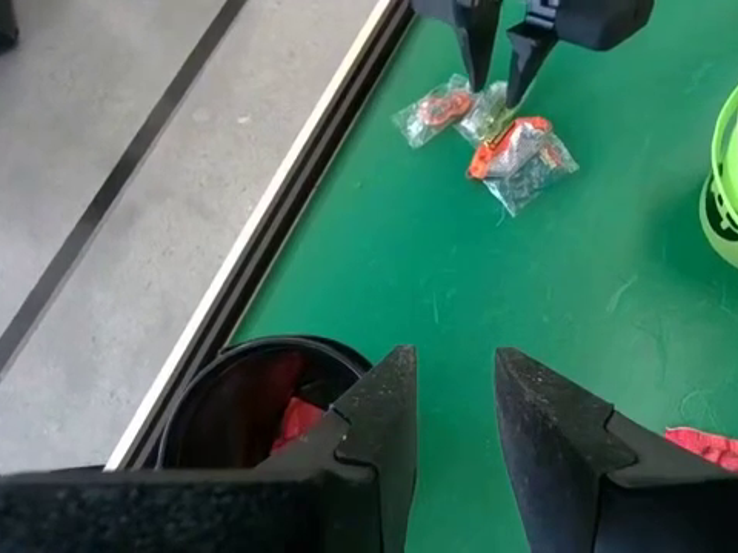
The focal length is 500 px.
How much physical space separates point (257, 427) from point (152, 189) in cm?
137.5

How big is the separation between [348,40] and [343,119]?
3.952 feet

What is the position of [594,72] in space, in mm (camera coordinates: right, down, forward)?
(195, -176, 414)

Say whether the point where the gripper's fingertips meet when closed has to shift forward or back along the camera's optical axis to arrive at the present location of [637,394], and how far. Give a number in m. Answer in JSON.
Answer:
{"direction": "forward", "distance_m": 0.236}

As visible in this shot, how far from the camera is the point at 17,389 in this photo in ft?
5.023

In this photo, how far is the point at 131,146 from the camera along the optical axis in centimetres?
165.4

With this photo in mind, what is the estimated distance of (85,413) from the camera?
4.712 feet

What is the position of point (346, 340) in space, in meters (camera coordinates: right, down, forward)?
(-0.017, 0.053, 0.416)

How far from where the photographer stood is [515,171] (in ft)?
1.310

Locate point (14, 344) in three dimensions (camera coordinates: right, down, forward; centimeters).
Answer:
(-106.0, 20.6, 158.0)

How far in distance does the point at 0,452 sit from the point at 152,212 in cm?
79.8

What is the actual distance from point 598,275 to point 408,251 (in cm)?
15.4

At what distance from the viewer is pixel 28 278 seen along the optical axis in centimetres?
163.2

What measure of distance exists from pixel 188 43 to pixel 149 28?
0.184m

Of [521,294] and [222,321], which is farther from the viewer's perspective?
[222,321]

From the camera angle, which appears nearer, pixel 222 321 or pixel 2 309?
pixel 222 321

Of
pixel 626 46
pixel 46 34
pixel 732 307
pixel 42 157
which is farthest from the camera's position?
pixel 46 34

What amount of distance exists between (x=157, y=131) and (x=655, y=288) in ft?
5.329

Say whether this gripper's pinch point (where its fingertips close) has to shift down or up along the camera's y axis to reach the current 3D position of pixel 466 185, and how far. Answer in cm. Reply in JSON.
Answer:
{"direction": "up", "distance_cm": 9.8}

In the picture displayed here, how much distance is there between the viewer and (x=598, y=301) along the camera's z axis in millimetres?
368

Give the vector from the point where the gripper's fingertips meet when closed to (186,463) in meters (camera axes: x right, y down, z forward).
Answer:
(-0.133, 0.097, 0.213)

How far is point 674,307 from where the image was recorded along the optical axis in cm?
35.2

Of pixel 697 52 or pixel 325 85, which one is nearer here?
pixel 697 52

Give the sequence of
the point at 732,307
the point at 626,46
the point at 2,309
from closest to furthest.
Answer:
the point at 732,307, the point at 626,46, the point at 2,309

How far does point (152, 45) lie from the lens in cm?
174.6

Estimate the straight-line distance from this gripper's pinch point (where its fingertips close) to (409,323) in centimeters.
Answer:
29.7

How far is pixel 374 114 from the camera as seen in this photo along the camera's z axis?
0.461 meters
